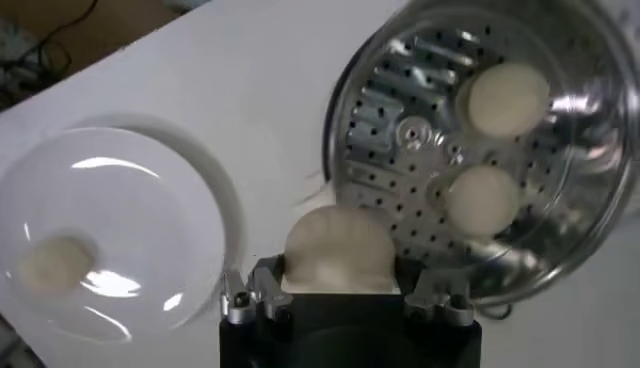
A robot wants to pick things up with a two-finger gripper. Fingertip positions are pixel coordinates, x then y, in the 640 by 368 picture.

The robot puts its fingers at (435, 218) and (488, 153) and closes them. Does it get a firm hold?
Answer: No

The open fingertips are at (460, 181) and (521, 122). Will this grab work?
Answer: No

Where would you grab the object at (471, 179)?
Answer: [[462, 237], [497, 161]]

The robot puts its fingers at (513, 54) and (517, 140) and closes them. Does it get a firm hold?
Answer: Yes

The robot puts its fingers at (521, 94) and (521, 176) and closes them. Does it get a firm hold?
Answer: No

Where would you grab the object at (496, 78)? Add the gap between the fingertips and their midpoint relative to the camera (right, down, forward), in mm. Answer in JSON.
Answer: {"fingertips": [[503, 56], [504, 144]], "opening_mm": 90, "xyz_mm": [188, -87, 338]}

